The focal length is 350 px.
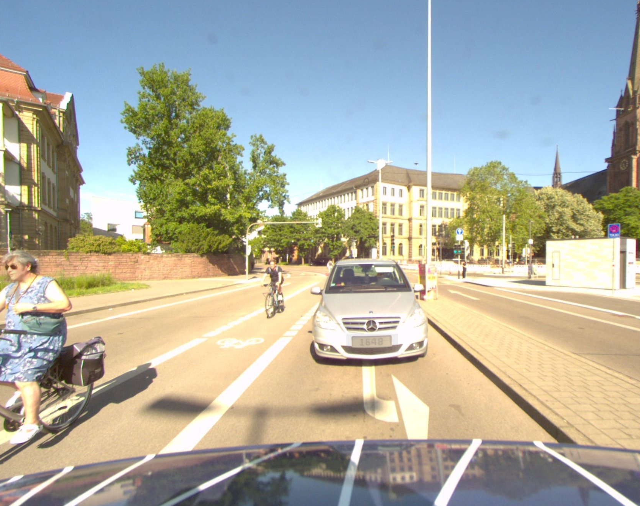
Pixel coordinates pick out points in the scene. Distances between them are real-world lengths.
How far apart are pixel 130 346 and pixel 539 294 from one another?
650 inches

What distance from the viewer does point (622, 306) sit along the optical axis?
11330 mm

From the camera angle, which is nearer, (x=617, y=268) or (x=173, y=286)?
(x=617, y=268)

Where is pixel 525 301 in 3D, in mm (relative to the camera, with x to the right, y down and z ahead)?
(8442, 1976, 13278)

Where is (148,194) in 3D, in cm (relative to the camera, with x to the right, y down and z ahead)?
(-1734, -592, 3853)

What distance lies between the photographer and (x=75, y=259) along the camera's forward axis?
25884 mm

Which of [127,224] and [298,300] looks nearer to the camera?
[298,300]

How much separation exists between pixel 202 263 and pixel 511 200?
52163 millimetres

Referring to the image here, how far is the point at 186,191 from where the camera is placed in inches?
1350

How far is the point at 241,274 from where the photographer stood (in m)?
40.3

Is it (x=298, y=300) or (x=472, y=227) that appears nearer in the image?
(x=298, y=300)

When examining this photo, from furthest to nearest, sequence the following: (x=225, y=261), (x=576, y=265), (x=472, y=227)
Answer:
(x=472, y=227)
(x=225, y=261)
(x=576, y=265)

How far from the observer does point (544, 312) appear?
10292 mm

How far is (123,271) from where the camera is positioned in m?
27.8

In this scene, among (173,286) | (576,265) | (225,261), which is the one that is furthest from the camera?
(225,261)

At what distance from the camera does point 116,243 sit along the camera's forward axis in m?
28.4

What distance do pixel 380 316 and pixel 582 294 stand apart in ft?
51.2

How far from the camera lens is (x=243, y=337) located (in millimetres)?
8170

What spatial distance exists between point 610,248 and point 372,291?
17727 millimetres

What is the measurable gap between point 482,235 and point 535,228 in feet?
31.3

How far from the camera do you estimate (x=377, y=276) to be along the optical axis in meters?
6.20

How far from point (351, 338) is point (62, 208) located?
50781 millimetres

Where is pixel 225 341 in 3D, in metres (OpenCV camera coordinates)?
(-1.97, 1.93, 7.74)
